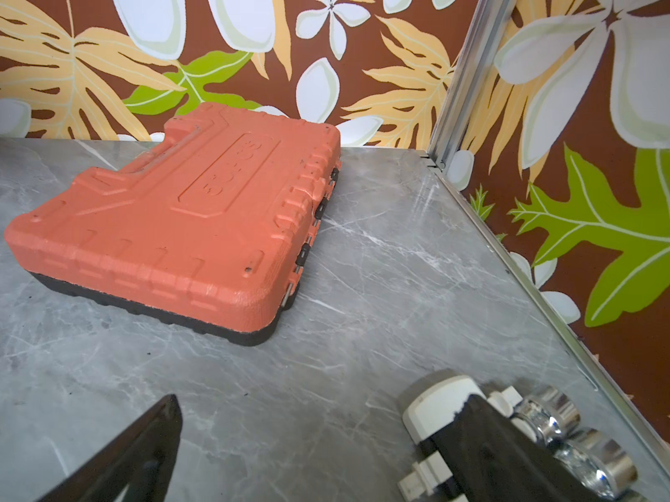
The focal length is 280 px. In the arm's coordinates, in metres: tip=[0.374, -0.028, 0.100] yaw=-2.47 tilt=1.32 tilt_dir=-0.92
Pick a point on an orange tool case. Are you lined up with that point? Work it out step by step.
Orange tool case: pixel (189, 226)
Spot straight below the gripper: (307, 481)
Offset right in the image ~ -0.093 m
Offset up in the image ~ 0.122 m
Image right, in the arm's axes = (cos(yaw), sin(yaw)) = (cos(-2.47), sin(-2.47)) = (-0.783, -0.622)
Image up, in the arm's axes = (-sin(yaw), cos(yaw)) = (0.622, -0.783)
Move = offset right * image right + offset up * image up = -0.093 * (-0.783, -0.622) + 0.122 * (0.622, -0.783) = (0.149, -0.038) m
New position = tip + move = (0.374, -0.028) + (0.149, -0.038) = (0.523, -0.066) m
Distance to move = sqrt(0.149**2 + (-0.038)**2) = 0.154 m
Lined up (within 0.02 m)? 0.154 >= 0.02, so no
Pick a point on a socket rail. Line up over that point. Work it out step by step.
Socket rail: pixel (550, 416)
Spot straight below the gripper: (307, 481)
Offset right in the image ~ 0.141 m
Offset up in the image ~ 0.027 m
Image right, in the arm's axes = (cos(yaw), sin(yaw)) = (cos(-2.47), sin(-2.47)) = (-0.783, -0.622)
Image up, in the arm's axes = (-sin(yaw), cos(yaw)) = (0.622, -0.783)
Move = offset right * image right + offset up * image up = 0.141 * (-0.783, -0.622) + 0.027 * (0.622, -0.783) = (-0.094, -0.109) m
New position = tip + move = (0.374, -0.028) + (-0.094, -0.109) = (0.280, -0.137) m
Distance to move = sqrt((-0.094)**2 + (-0.109)**2) = 0.144 m
Already lined up (within 0.02 m)? 0.144 >= 0.02, so no
